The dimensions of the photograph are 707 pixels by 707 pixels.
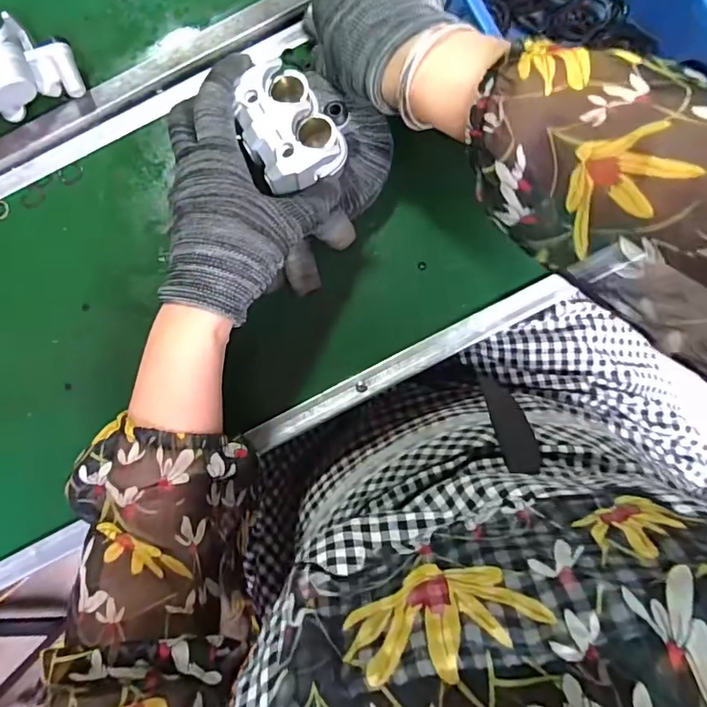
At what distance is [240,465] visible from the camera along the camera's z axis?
303mm

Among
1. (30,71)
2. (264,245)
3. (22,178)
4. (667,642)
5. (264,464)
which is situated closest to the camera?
(667,642)

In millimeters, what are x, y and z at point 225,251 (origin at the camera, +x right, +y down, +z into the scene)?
(-71, -56, 274)

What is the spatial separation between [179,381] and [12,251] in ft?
0.713

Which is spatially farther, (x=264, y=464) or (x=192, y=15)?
(x=264, y=464)

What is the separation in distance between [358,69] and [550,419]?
0.276 m

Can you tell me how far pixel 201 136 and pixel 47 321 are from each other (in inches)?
8.01

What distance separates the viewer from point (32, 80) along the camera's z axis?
331 millimetres

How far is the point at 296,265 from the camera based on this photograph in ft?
1.177

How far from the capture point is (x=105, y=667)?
0.853 ft

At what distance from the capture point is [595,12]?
38.9 cm

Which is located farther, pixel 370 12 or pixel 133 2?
pixel 133 2

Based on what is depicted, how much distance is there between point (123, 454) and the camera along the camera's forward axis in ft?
0.880

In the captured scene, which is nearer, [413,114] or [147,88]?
[413,114]

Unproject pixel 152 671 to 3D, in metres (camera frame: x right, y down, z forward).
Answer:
(-0.103, 0.157, 0.273)

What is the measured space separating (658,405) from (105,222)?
469 mm

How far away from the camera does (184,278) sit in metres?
0.275

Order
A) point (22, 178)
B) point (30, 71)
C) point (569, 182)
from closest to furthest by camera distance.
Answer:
point (569, 182), point (30, 71), point (22, 178)

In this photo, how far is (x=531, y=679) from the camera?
192mm

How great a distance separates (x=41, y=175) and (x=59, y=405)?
0.594 ft

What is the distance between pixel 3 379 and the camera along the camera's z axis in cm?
36.6

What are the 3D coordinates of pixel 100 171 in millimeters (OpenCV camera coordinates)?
(-201, -144, 376)

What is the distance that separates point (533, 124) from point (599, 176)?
3.9 cm
